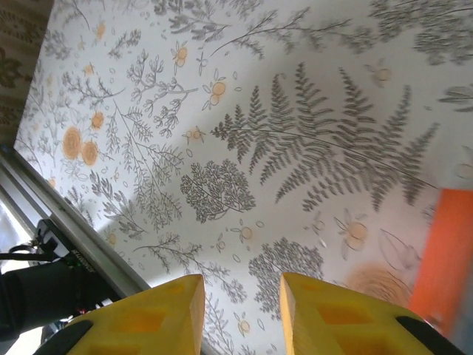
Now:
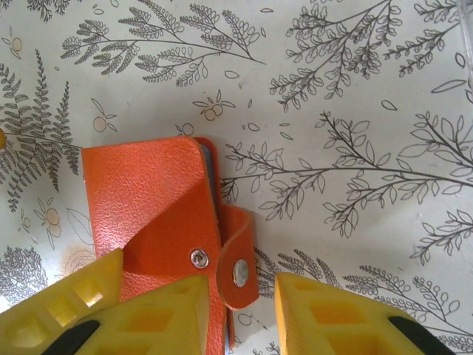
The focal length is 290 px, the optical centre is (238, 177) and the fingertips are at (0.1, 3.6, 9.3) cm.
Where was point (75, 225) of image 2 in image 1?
[384, 246]
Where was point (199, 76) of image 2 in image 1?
out of view
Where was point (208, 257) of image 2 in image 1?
out of view
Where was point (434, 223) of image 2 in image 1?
out of view
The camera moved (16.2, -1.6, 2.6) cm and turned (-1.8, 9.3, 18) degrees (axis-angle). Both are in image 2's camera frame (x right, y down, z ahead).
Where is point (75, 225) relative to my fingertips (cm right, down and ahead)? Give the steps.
Same point in image 1: (384, 246)
Lens distortion: small
Corrected for the turn = (384, 246) rotated by (1.8, -9.3, -18) degrees = (341, 194)
Parallax in x = 341 - 75 = 266 px
Pixels from centre = 341 - 238 = 103 px
Depth = (focal length * move right - pixels from centre * move ahead) / parallax = (290 * 16.2 - 103 * 2.6) / 266 = (4698 - 267.8) / 266 = 4430.2 / 266 = 16.7 cm
Right of the camera = (x - centre x) * depth / focal length = (75 - 238) * 16.7 / 290 = -9.4 cm
Down from the camera = (y - centre y) * depth / focal length = (225 - 177) * 16.7 / 290 = 2.8 cm
From the fingertips = (right, down, depth) - fingertips = (-9.4, 2.8, 16.7) - (0.1, 3.6, 9.3) = (-9.5, -0.8, 7.4) cm
Is that point where the fingertips would close? no
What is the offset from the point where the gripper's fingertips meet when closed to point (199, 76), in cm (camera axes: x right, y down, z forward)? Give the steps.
Same point in image 1: out of view, so can't triangulate
Depth ~ 12.5 cm
Right of the camera = (x - centre x) * depth / focal length = (199 - 238) * 12.5 / 290 = -1.7 cm
Down from the camera = (y - centre y) * depth / focal length = (76 - 177) * 12.5 / 290 = -4.4 cm
From the fingertips = (right, down, depth) - fingertips = (-1.7, -4.4, 12.5) - (0.1, 3.6, 9.3) = (-1.8, -8.0, 3.2) cm
Is that point where the fingertips would close? no
